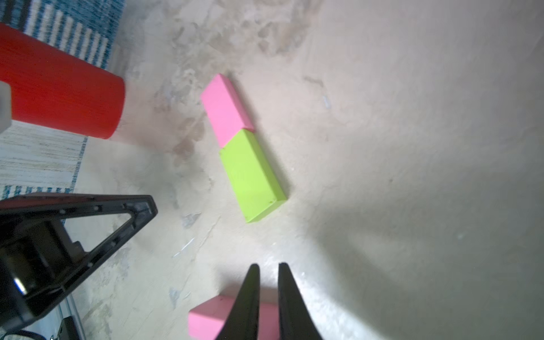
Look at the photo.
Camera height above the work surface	12.4 cm
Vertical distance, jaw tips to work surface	3.7 cm
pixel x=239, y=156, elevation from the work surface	1.5 cm
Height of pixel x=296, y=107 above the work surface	0.0 cm
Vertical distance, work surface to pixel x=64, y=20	5.8 cm
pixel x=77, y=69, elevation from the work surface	5.6 cm
